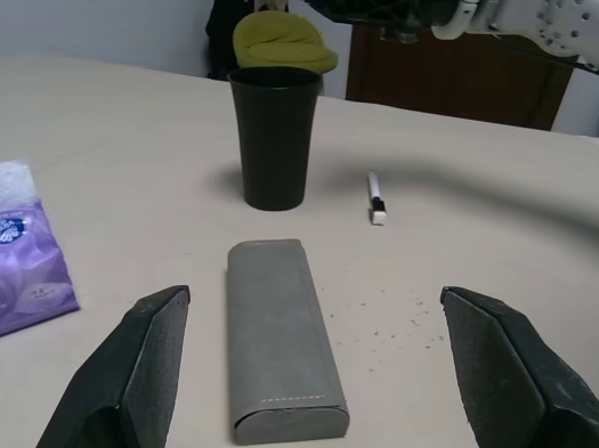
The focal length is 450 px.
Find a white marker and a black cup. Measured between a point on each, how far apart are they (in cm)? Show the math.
White marker: at (379, 217), depth ≈ 40.8 cm
Black cup: at (275, 97), depth ≈ 35.7 cm
Difference across the image ≈ 12.9 cm
Depth difference = 40.8 − 35.7 = 5.1 cm
Distance = √(difference across the image² + depth difference²) = √(12.9² + 5.1²) = 13.9 cm
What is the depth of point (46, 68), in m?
0.931
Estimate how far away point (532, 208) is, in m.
0.445
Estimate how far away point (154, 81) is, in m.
0.853
